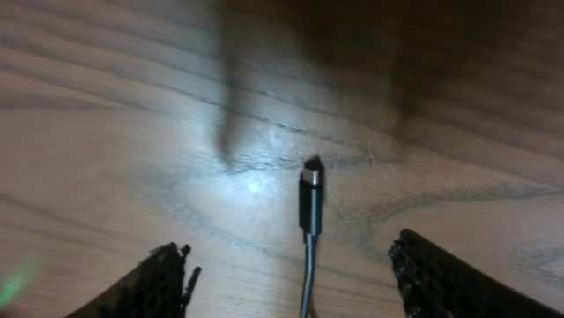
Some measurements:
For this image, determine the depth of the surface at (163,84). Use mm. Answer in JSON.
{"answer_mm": 106}
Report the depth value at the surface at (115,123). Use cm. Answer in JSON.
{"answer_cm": 11.5}
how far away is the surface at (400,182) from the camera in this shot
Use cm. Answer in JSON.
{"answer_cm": 12.4}
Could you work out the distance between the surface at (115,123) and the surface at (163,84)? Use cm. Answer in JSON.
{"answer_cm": 2.8}
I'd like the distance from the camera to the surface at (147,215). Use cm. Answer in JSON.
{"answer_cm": 14.0}
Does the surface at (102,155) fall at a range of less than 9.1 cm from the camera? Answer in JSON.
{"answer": false}
